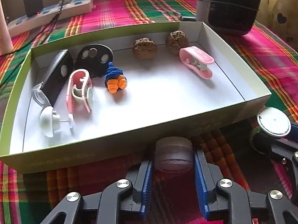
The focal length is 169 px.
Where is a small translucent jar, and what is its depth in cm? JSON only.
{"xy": [172, 155], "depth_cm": 10.2}
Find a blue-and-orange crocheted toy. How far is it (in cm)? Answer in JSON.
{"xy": [115, 78], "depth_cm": 15.4}
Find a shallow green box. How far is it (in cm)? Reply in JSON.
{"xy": [91, 155], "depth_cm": 10.4}
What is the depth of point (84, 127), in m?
0.132
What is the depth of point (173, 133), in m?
0.120
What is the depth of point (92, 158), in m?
0.109
